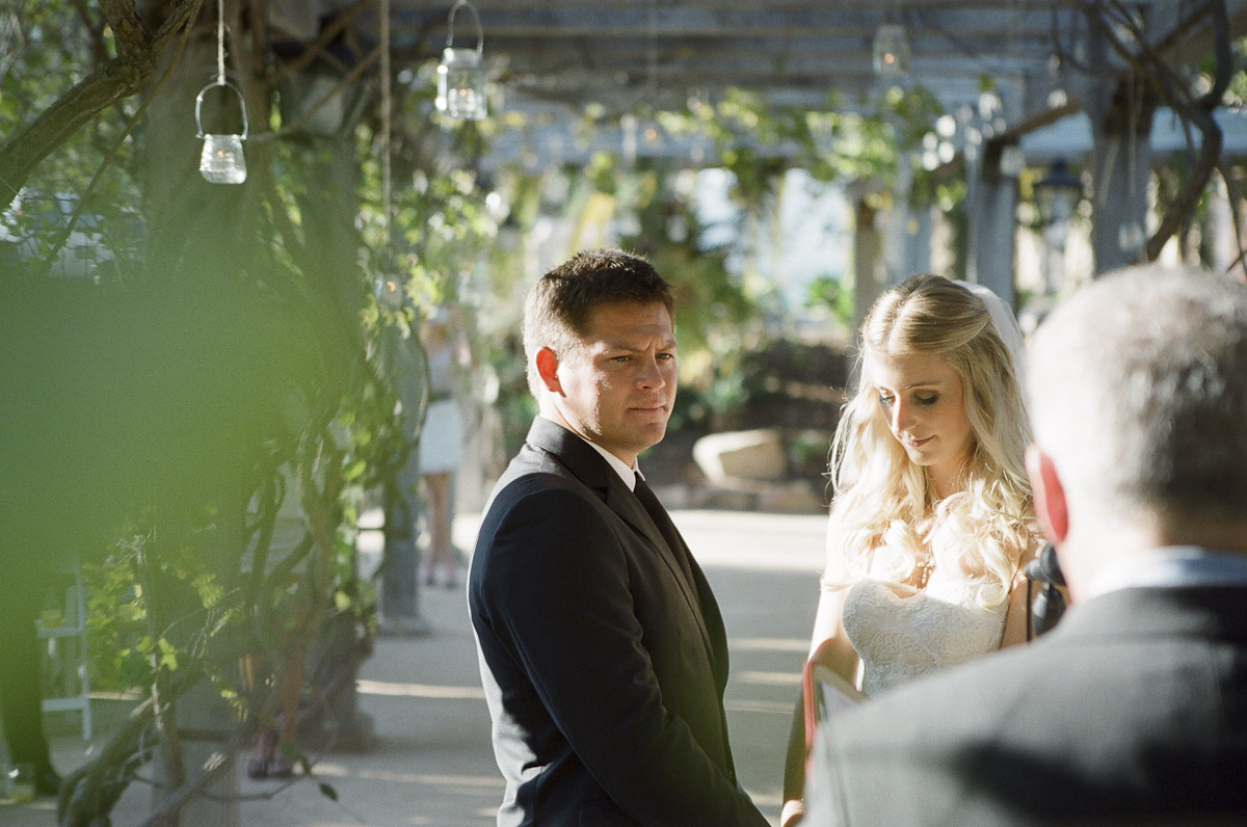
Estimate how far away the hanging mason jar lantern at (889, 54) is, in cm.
527.7
